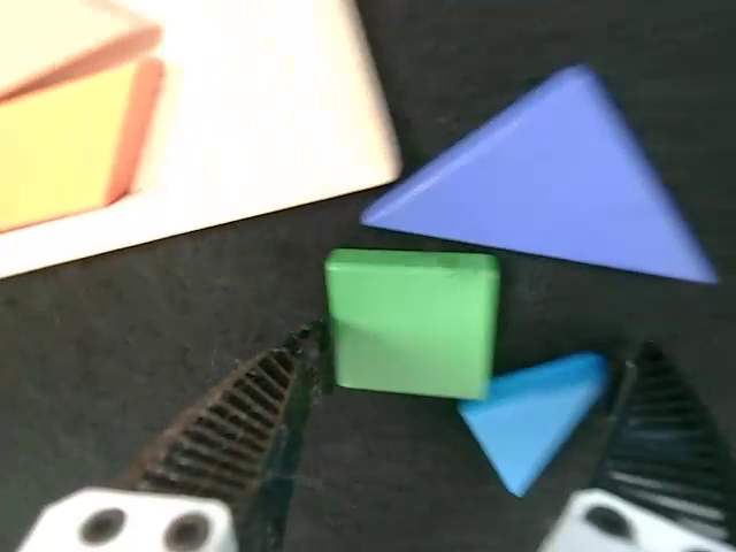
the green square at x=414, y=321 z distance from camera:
0.122 m.
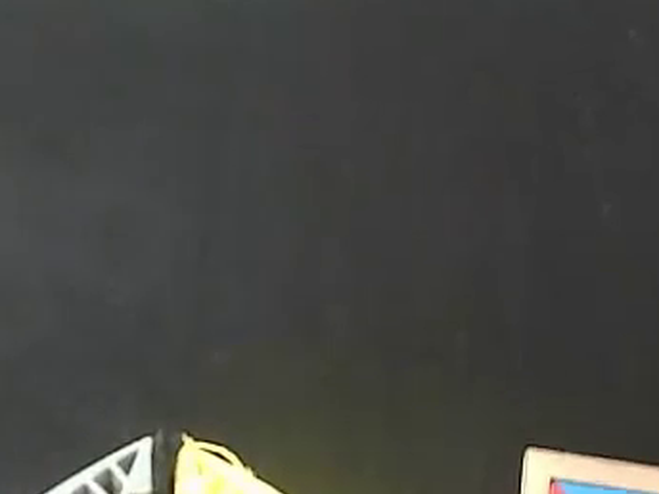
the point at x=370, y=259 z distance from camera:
0.413 m.
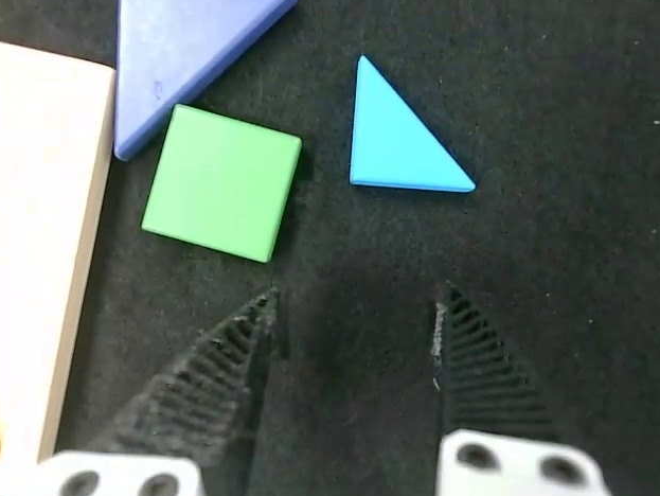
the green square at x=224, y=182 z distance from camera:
0.136 m.
